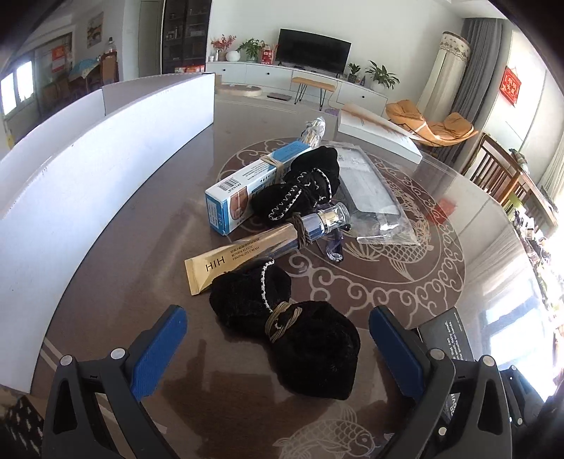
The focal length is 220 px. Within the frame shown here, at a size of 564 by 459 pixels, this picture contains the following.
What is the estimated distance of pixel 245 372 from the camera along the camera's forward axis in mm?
129

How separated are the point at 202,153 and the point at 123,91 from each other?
0.852 feet

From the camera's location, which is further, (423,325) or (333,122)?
(333,122)

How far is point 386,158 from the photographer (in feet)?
1.226

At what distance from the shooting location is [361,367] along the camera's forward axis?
139 millimetres

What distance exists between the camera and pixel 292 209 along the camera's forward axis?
186 millimetres

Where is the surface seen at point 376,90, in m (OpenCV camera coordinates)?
(1.243, -1.908, 1.969)

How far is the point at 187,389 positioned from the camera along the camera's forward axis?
4.49 inches

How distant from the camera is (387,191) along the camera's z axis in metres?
0.269

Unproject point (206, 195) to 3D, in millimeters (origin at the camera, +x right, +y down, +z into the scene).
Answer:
(-58, -42, 172)

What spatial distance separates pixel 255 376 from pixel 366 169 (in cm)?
30.2

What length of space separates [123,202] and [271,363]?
0.228 m

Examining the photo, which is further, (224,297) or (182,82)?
(182,82)

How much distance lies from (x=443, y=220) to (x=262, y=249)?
1.027 ft

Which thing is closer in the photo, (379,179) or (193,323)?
(193,323)

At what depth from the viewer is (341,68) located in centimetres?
196.4

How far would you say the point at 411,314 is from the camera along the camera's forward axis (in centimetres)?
17.2

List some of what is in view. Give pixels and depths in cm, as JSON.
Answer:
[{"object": "black velvet pouch", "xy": [282, 335], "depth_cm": 12.2}, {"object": "white board", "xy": [106, 148], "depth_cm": 14.7}, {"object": "tabletop", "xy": [148, 268], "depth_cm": 16.4}, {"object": "gold tube", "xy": [261, 247], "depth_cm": 16.8}]
